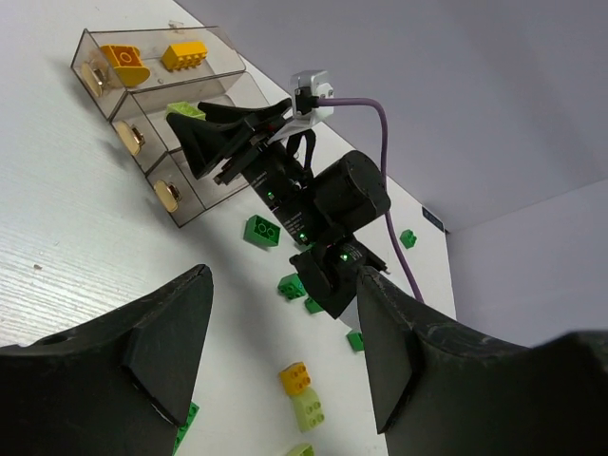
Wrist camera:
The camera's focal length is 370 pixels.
### Which has the larger depth value, point (119, 349) or point (151, 275)? Reply in plain English.
Point (151, 275).

### Which has the larger depth value, point (22, 266) or point (326, 430)? Reply in plain English.
Point (326, 430).

### Which has the larger depth value, point (112, 133) or point (33, 243)? Reply in plain English.
Point (112, 133).

